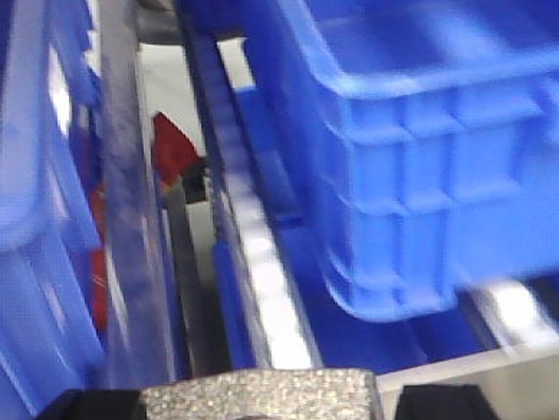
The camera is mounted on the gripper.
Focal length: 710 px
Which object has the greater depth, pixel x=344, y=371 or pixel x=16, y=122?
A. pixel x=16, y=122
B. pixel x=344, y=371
A. pixel x=16, y=122
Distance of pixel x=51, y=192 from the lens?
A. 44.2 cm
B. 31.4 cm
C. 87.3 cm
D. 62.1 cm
B. 31.4 cm
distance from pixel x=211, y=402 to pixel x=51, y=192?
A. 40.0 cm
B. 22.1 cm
B. 22.1 cm
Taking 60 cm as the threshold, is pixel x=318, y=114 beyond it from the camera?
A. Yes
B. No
B. No
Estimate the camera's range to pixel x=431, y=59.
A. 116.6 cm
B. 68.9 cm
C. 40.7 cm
B. 68.9 cm
